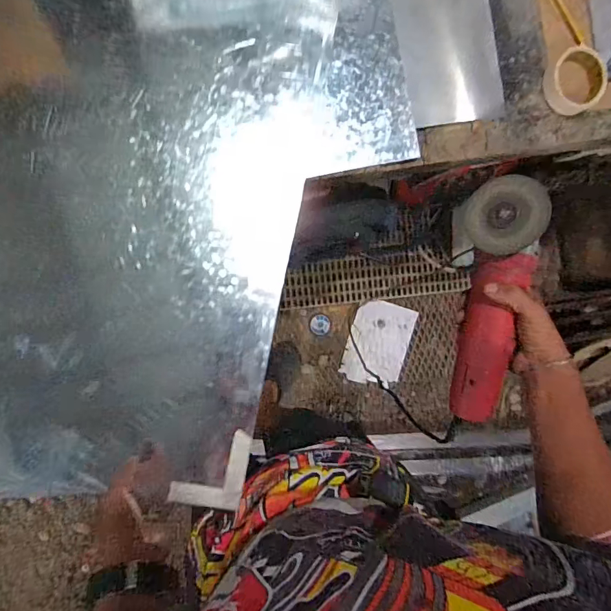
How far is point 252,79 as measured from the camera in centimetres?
60.0

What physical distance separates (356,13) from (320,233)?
0.821 metres

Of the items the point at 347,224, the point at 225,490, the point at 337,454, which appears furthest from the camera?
the point at 347,224

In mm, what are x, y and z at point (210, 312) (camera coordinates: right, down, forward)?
(-131, 9, 597)

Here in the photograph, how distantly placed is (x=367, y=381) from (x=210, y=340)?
0.963 meters

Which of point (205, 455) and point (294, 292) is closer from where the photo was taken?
point (205, 455)

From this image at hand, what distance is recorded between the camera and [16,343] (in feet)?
1.805

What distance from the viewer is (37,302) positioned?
55.7 cm

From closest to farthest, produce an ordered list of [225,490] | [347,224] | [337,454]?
[225,490] < [337,454] < [347,224]

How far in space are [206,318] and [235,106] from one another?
0.968 ft

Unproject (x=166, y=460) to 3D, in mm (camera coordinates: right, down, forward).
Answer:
(-187, 207, 581)

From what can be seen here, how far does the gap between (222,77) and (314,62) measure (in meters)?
0.130

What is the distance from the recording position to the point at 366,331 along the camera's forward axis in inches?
58.87

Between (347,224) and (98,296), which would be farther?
(347,224)

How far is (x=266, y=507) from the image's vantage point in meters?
0.568

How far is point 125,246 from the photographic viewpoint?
58.1 cm

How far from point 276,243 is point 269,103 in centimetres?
19.5

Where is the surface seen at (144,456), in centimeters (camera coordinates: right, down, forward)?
(-21.5, 20.1, 57.8)

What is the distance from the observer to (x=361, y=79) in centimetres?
62.3

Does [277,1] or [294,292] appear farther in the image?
[294,292]

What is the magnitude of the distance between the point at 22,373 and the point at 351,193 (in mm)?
1062

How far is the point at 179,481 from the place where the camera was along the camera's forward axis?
57.6 cm

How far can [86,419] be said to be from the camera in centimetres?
57.1
